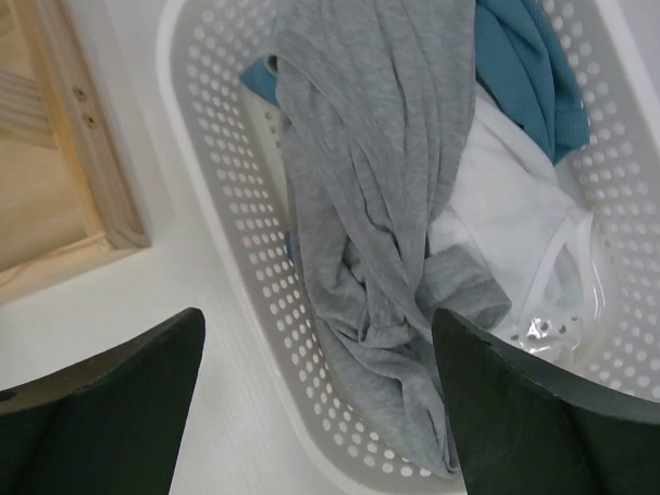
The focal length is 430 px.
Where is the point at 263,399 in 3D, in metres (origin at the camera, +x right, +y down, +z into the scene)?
(-0.055, 0.126, 0.350)

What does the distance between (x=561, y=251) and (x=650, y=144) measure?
0.07 meters

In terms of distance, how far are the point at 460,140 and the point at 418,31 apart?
2.57 inches

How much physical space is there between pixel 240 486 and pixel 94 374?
330mm

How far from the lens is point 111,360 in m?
0.09

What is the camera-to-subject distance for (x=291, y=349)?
272 mm

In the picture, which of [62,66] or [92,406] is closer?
[92,406]

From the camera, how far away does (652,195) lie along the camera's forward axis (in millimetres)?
233

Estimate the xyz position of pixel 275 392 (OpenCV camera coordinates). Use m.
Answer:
(-0.045, 0.119, 0.348)

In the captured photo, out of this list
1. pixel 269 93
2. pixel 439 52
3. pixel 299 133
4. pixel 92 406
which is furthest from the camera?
pixel 269 93

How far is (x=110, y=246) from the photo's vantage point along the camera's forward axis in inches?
12.34

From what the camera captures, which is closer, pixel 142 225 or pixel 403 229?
pixel 403 229

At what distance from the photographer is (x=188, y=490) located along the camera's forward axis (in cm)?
36.9

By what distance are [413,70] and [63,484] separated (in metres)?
0.24

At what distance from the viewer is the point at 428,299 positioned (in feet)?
0.89

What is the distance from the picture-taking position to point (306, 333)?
294 millimetres

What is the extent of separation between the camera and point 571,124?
25.3cm

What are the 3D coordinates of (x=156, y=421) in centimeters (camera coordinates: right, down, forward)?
(-4.1, 4.1, 10.0)

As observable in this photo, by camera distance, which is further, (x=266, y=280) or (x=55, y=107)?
(x=55, y=107)

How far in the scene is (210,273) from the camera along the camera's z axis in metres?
0.35

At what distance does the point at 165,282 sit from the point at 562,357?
0.31 metres

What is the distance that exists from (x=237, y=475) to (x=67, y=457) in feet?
1.11

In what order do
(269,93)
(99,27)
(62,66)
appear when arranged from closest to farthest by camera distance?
(269,93), (62,66), (99,27)
